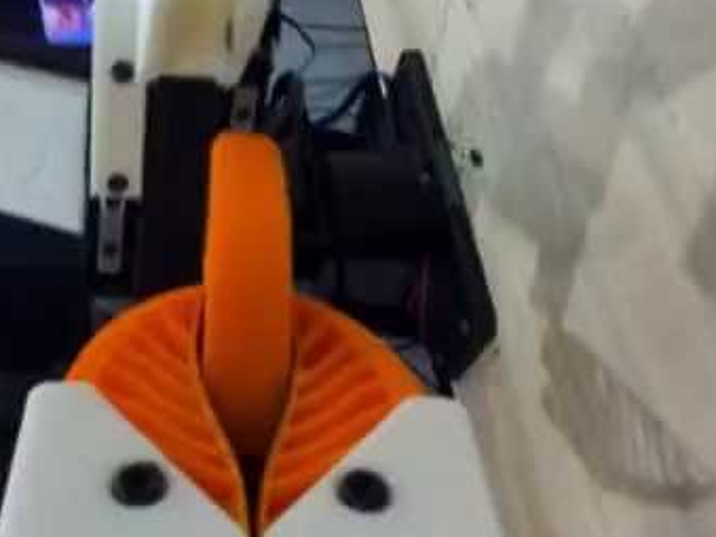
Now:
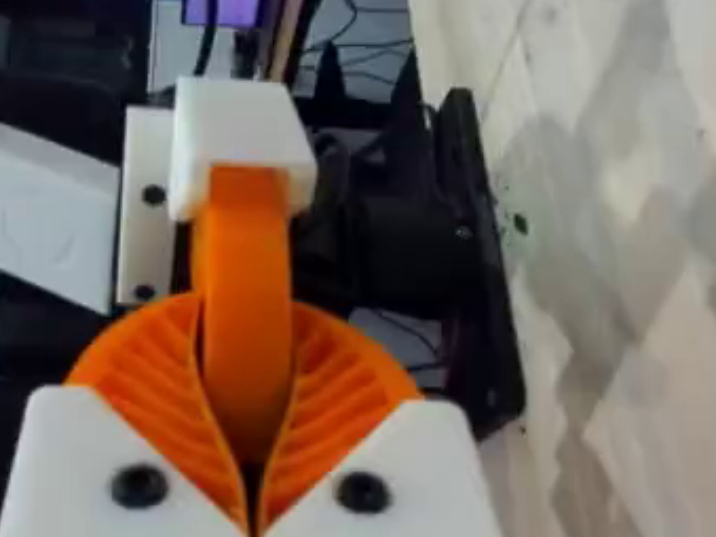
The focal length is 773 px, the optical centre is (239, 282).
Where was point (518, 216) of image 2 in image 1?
[473, 152]
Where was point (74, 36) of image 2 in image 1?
hidden
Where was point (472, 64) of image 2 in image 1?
[419, 27]
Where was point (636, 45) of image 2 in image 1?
out of view
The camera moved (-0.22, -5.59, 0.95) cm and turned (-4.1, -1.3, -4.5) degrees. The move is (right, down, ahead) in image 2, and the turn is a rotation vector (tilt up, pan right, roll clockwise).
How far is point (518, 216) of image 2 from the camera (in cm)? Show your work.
Same point in image 1: (473, 152)
Lens distortion: small
Without the rotation = (473, 152) rotated by (4.1, 1.3, 4.5) degrees = (508, 113)
Parallax in y = 113 - 216 = -103 px
Pixels from centre = 113 - 282 = -169 px
Depth = (focal length · move down - pixels from centre · move ahead) / parallax = (773 · (-5.59) - (-169) · 0.95) / (-103) = (-4321.07 - (-160.55)) / (-103) = -4160.52 / (-103) = 40.4 cm
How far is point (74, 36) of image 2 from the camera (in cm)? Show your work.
Same point in image 1: hidden, so can't triangulate
Depth ≈ 341.0 cm
